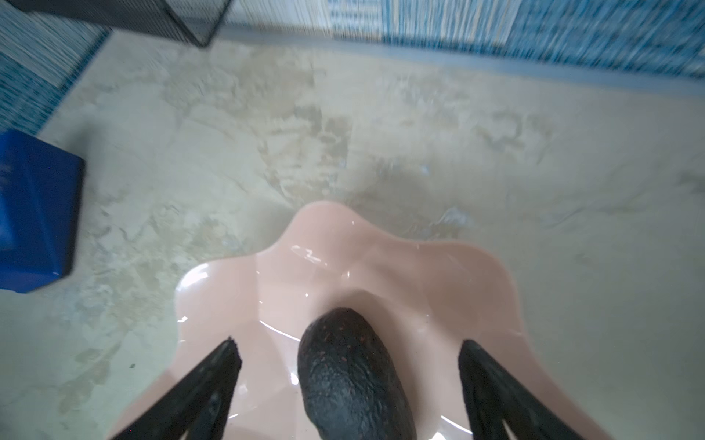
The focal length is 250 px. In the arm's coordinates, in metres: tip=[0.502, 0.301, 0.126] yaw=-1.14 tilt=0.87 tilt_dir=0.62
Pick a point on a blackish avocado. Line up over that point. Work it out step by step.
Blackish avocado: at (356, 404)
Going straight down, the gripper lands at: (365, 346)
Offset right in the picture ~ -0.005 m
Offset up in the picture ~ -0.026 m
Picture right, in the arm's axes = (cos(yaw), sin(yaw)) = (cos(-1.14), sin(-1.14)) = (0.418, -0.909)
Picture up, in the arm's axes = (-sin(yaw), cos(yaw)) = (0.909, 0.418)
Move = offset right * picture right + offset up * picture up = -0.005 * (0.418, -0.909) + (-0.026) * (0.909, 0.418) = (-0.026, -0.006) m
New position = tip + move = (0.502, 0.301) + (-0.026, -0.006) = (0.476, 0.295) m
Length of the move = sqrt((-0.026)**2 + (-0.006)**2) = 0.027 m
Lined up already (within 0.02 m)? 0.027 >= 0.02, so no
